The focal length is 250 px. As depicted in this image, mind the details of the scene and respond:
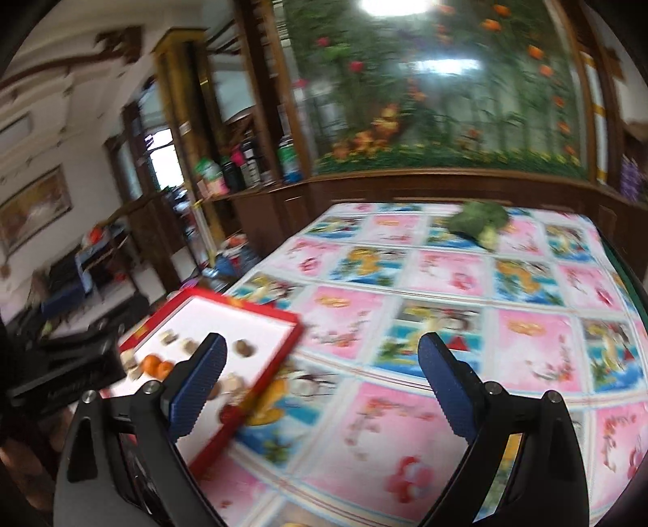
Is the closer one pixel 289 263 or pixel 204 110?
pixel 289 263

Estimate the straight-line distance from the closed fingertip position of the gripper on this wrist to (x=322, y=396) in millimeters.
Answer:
156

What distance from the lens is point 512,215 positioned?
0.457 metres

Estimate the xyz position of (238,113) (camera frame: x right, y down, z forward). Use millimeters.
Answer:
(-1673, -3107, 4164)

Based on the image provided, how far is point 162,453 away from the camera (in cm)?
4.1

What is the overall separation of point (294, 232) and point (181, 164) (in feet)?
4.538

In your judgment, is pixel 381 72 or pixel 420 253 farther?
pixel 381 72

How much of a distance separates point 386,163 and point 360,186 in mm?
210

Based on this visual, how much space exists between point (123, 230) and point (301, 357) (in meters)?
3.988

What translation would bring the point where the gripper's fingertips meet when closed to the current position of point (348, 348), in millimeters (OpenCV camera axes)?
(33, 64, 170)

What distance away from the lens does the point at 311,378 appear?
10.66 inches

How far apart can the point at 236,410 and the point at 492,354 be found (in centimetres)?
29.0

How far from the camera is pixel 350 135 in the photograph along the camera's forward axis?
1323 millimetres

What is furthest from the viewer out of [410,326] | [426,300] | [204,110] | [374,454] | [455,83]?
[204,110]

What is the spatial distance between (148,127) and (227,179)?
164.54 inches

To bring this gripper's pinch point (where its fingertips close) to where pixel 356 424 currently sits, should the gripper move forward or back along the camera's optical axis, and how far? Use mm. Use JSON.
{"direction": "forward", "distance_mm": 78}

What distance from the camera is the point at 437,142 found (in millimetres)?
1133

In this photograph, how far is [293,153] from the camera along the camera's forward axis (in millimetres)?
1471

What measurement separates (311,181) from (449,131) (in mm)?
892

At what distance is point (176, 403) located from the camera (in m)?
0.062

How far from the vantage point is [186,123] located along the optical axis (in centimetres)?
166.3

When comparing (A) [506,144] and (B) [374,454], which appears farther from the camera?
(A) [506,144]

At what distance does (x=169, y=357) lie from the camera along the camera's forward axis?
1.028 ft

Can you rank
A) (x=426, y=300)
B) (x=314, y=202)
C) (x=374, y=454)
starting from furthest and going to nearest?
1. (x=314, y=202)
2. (x=426, y=300)
3. (x=374, y=454)

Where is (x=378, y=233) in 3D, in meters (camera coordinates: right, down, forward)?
(0.131, -0.078, 0.565)

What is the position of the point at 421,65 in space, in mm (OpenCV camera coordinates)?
(526, -1057, 903)

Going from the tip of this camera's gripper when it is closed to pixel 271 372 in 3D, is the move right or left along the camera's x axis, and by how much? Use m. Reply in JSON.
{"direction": "left", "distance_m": 0.060}
